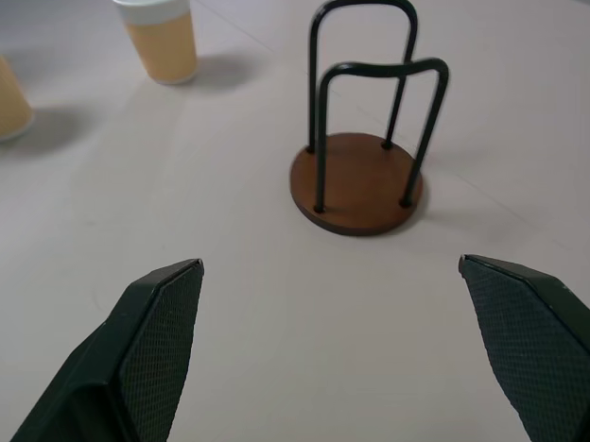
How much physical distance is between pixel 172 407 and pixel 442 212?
0.251 meters

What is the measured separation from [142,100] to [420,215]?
29.6 centimetres

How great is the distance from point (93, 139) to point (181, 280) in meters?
0.314

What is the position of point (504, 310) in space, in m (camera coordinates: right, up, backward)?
(0.047, -0.020, -0.083)

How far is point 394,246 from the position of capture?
10.39 inches

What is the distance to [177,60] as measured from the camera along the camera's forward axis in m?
0.373

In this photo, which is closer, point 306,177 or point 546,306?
point 546,306

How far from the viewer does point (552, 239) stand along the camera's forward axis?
0.874 feet

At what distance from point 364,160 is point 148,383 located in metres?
0.266

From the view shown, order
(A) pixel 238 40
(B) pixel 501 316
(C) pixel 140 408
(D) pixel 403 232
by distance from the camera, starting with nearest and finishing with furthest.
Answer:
(C) pixel 140 408 → (B) pixel 501 316 → (D) pixel 403 232 → (A) pixel 238 40

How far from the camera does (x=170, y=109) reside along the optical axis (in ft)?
1.215

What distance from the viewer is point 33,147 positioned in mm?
335

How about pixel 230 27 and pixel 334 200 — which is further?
pixel 230 27

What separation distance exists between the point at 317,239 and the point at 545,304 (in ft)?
0.661

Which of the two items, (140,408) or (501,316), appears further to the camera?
(501,316)

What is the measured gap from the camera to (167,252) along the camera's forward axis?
0.256 m

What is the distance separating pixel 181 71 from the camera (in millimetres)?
384

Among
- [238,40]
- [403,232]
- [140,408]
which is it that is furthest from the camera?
[238,40]

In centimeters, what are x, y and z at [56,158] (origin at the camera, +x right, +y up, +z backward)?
(-21.2, 5.6, -32.5)

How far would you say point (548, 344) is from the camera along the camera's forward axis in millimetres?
69

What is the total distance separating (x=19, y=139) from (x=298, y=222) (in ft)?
0.922

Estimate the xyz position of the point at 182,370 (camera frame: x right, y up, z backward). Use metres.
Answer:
(-0.025, -0.033, -0.082)

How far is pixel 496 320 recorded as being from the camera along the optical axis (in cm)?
8.6
